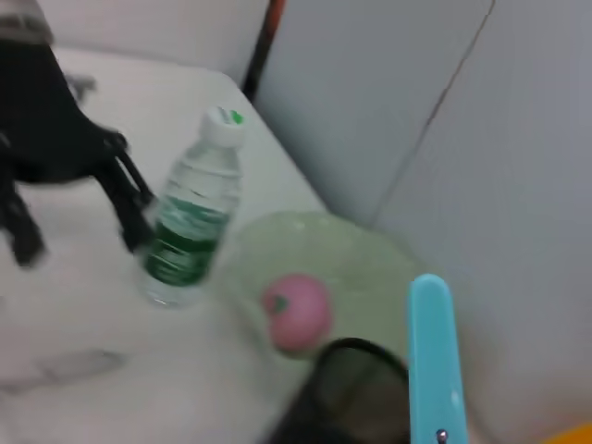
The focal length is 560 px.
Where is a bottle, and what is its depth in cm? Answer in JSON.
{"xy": [200, 201], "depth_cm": 42.3}
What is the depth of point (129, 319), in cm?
45.8
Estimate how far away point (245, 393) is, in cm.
44.4
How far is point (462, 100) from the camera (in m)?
0.56
